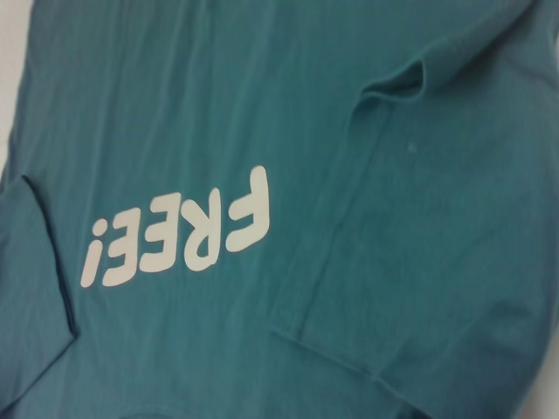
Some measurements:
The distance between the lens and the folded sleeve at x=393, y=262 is 243 mm.
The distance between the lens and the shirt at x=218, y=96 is 359 mm.
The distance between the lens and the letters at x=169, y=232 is 349 mm.
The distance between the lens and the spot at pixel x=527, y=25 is 230 mm.
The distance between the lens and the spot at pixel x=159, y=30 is 430 mm.
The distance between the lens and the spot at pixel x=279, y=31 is 339 mm.
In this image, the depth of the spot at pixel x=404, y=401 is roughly 222 mm.
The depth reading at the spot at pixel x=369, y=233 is 255 mm.
